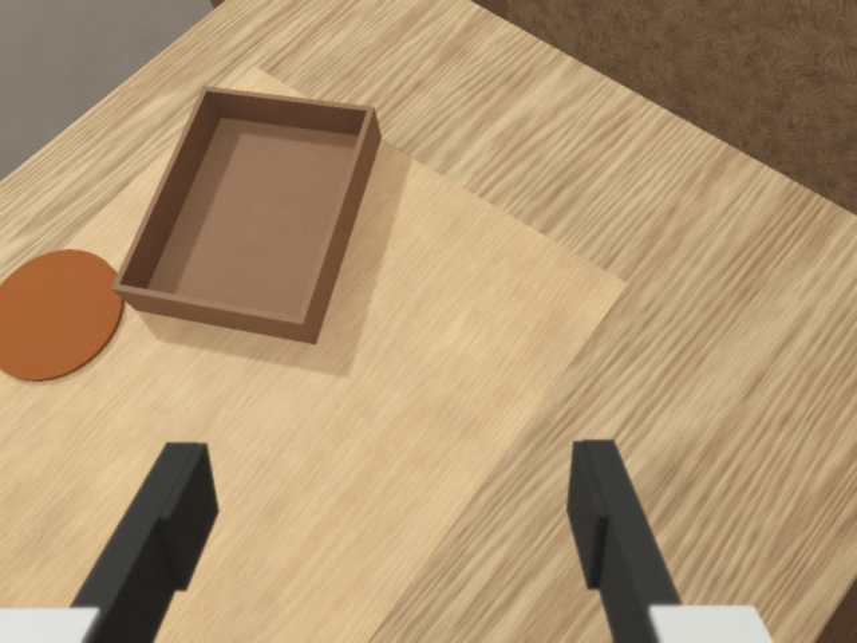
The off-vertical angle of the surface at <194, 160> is 2°.
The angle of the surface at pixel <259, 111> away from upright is 0°.
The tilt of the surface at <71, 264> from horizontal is 0°.
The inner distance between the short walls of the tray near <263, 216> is 6 inches.
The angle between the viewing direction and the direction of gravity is 24°.
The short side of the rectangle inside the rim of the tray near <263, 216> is 5 inches.
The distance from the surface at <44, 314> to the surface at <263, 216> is 6 inches.
